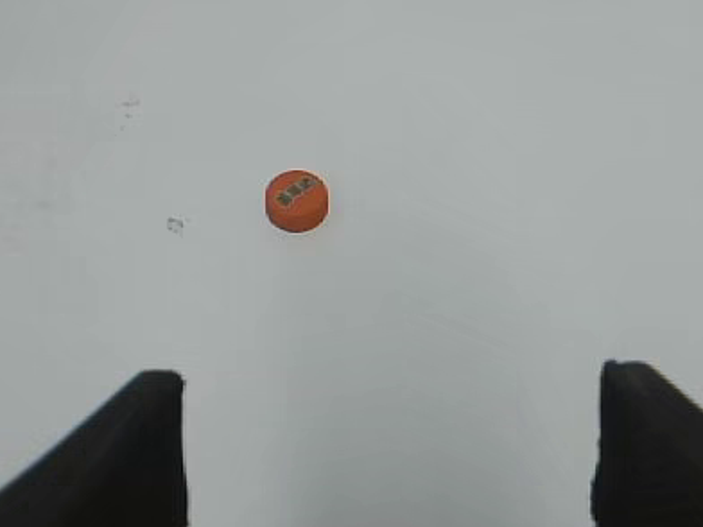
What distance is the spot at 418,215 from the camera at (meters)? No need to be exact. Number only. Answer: 0.42
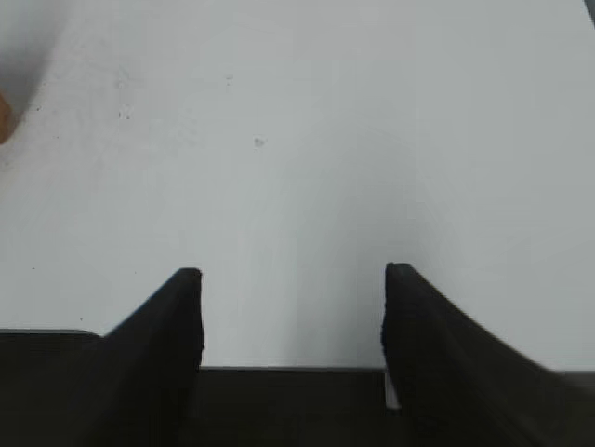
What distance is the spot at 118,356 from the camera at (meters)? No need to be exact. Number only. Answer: 0.08
